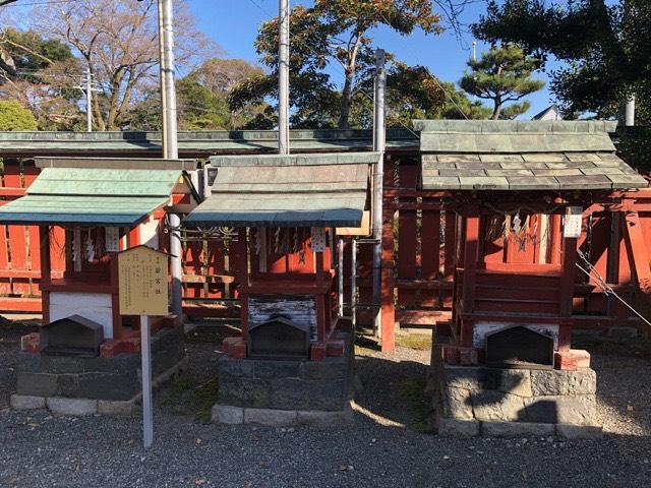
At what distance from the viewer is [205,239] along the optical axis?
8062 mm

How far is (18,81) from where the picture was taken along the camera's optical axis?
23.9 meters

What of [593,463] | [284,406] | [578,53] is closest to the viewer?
[593,463]

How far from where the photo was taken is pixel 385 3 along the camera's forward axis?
11.2m

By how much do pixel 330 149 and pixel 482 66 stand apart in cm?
1435

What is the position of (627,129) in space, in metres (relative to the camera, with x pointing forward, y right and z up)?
(7.19, 4.35, 1.65)

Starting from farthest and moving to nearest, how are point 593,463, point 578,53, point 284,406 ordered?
point 578,53, point 284,406, point 593,463

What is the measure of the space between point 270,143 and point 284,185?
11.8 ft

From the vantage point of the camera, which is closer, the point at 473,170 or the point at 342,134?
the point at 473,170

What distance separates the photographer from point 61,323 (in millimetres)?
5391

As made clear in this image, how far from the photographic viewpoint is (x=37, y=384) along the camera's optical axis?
214 inches

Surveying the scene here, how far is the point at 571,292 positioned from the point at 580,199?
2.95 ft

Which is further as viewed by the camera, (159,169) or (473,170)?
(159,169)

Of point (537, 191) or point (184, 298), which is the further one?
point (184, 298)

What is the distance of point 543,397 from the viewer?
483 cm

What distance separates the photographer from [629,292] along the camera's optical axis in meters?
7.53

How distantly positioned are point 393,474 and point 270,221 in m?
2.44

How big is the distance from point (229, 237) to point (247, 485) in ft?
15.0

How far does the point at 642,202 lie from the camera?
743cm

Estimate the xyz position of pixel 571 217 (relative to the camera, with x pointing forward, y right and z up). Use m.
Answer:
(4.80, 2.37, 0.26)

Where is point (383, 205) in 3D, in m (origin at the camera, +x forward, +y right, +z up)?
(7.70, 0.90, 0.59)

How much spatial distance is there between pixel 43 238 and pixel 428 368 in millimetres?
5012

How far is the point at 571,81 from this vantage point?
25.8ft
